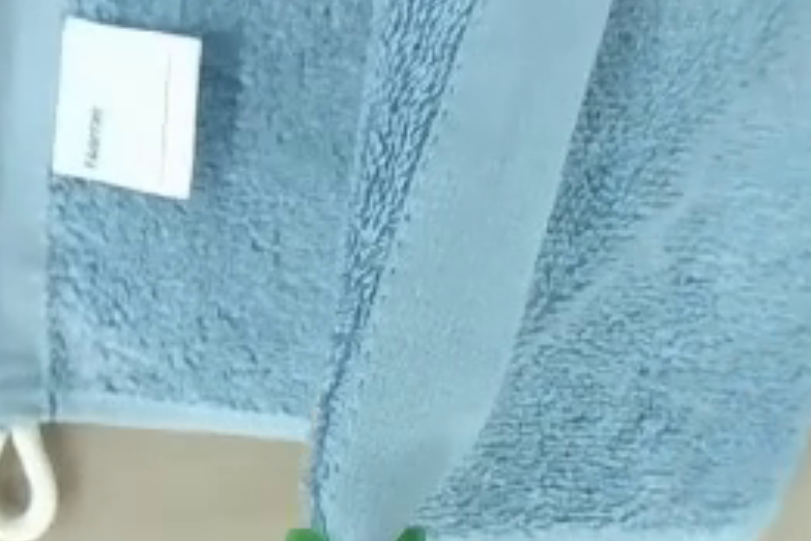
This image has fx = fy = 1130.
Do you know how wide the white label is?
Close to 1.1 inches.
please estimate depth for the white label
Estimated at 8.7 inches.
